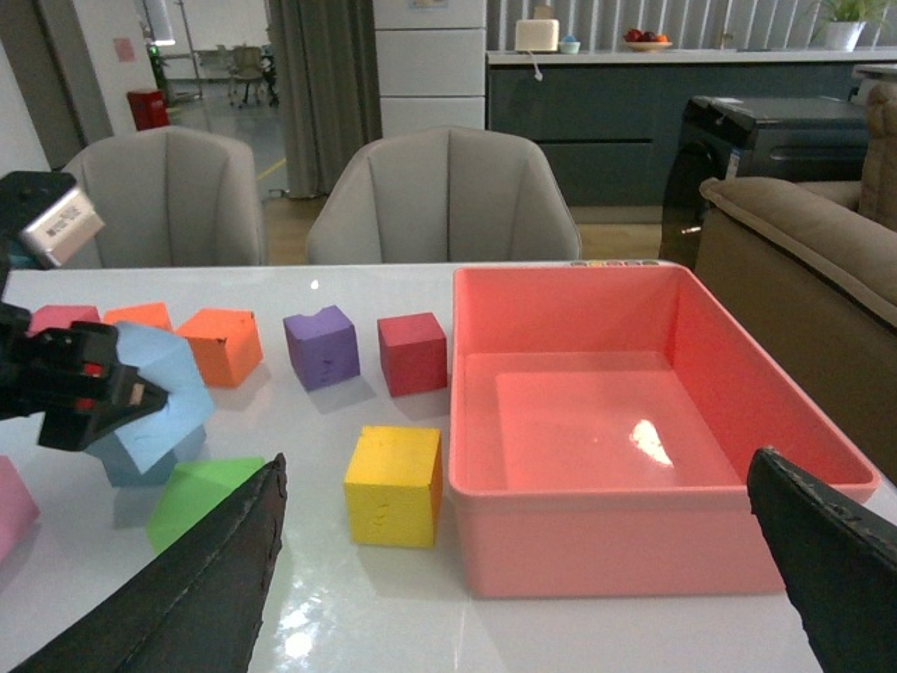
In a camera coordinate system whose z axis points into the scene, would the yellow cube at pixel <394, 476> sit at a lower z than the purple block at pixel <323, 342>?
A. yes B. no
A
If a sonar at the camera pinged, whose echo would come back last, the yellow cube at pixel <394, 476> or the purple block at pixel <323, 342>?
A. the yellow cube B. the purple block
B
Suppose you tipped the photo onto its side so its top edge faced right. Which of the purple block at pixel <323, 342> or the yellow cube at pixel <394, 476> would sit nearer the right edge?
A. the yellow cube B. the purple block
B
